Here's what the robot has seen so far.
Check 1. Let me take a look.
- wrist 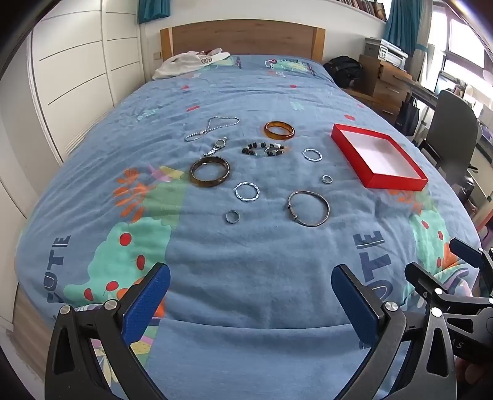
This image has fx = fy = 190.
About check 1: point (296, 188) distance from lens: 313 mm
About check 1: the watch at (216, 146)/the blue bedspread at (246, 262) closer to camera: the blue bedspread
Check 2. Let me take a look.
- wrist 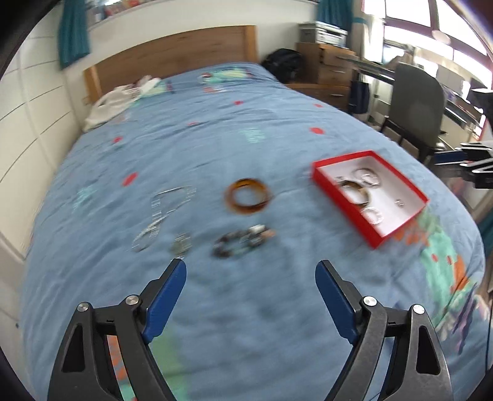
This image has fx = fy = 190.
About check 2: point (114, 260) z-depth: 260 mm
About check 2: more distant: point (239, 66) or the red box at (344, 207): point (239, 66)
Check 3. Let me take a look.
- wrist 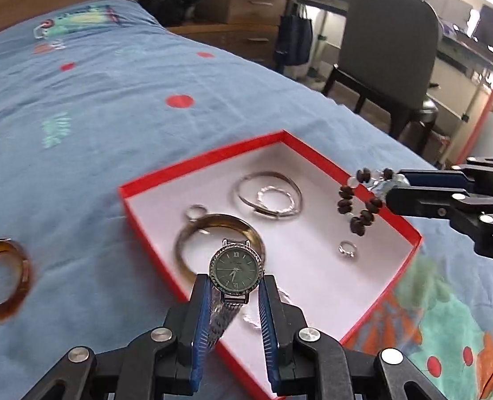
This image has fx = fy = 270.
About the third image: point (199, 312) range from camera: 88 mm
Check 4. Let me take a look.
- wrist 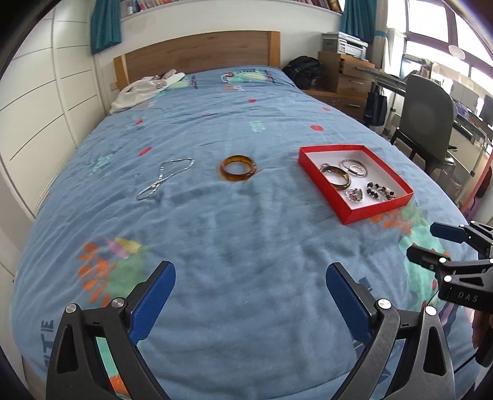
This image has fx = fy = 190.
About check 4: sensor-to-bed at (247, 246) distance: 277 mm
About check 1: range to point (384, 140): 437 mm
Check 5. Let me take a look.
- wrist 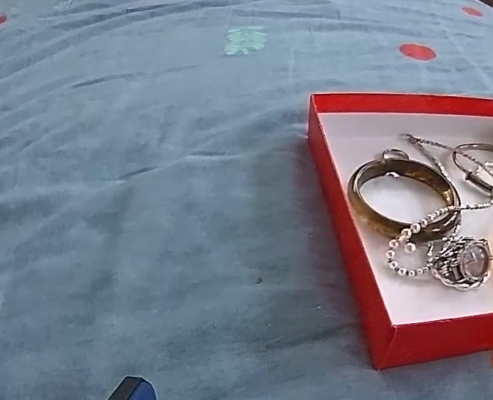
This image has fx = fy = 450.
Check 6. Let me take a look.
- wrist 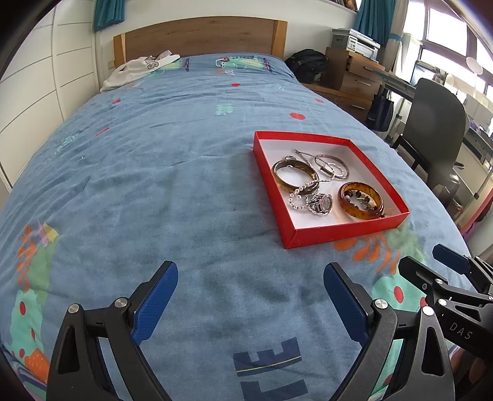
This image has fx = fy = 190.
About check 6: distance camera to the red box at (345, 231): 200 mm
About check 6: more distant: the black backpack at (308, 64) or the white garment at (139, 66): the black backpack
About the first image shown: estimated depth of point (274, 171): 339 mm
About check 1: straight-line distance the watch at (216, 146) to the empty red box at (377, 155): 412 mm
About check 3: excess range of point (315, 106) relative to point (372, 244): 208 mm
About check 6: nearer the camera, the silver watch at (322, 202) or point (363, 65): the silver watch at (322, 202)
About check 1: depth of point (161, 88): 797 mm
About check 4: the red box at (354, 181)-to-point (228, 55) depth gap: 910 mm
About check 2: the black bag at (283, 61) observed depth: 1257 mm
